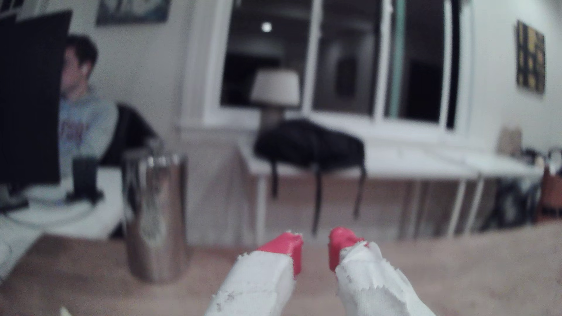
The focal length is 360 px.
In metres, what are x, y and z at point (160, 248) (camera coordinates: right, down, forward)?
(-0.174, 0.108, 0.427)

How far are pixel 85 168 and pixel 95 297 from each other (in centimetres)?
44.7

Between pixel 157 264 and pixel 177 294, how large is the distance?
0.05 meters

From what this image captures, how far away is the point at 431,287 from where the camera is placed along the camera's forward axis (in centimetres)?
46.5

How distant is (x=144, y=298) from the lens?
394 millimetres

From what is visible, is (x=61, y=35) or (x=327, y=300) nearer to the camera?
(x=327, y=300)

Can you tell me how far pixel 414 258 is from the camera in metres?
0.56

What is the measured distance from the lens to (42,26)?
59.6 cm

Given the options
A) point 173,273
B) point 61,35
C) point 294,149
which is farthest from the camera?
point 294,149

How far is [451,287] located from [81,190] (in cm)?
79.6

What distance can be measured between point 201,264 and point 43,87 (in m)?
0.58

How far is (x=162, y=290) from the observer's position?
0.42m

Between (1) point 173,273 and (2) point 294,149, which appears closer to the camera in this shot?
(1) point 173,273

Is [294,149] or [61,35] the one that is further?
[294,149]

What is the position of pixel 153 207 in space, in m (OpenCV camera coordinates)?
(-0.173, 0.052, 0.411)

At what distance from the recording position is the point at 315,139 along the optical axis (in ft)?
3.20

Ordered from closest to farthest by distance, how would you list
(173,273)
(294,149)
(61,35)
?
(173,273) < (61,35) < (294,149)

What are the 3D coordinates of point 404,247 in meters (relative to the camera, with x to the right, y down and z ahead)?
(0.192, 0.146, 0.600)

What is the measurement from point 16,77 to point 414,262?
0.97 m

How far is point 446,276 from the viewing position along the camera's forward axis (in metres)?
0.50

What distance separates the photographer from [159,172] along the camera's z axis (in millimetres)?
404

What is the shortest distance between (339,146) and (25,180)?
33.79 inches

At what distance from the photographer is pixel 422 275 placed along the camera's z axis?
1.650 ft
